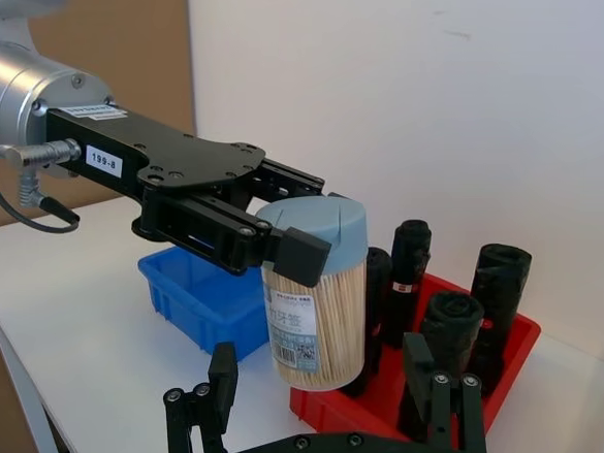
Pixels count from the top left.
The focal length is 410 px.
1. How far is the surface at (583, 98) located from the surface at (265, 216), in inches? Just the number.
16.9
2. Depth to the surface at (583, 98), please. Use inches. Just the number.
16.8
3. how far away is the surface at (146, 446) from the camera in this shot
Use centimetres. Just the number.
37.5
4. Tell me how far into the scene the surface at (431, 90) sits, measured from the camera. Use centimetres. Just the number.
54.3
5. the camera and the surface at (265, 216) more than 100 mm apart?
Yes
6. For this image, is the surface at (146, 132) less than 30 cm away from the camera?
Yes
